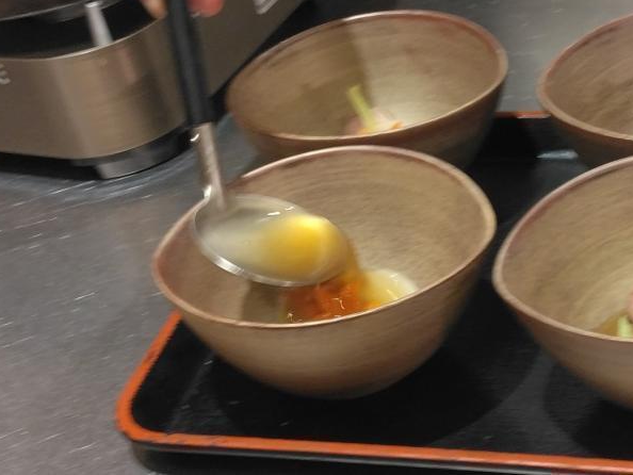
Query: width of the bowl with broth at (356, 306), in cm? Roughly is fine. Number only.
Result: 13
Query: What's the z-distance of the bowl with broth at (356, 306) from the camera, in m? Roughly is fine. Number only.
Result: 0.78
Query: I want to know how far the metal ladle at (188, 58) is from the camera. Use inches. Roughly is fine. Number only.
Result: 31
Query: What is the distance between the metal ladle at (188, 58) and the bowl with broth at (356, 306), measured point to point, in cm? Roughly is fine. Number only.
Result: 13
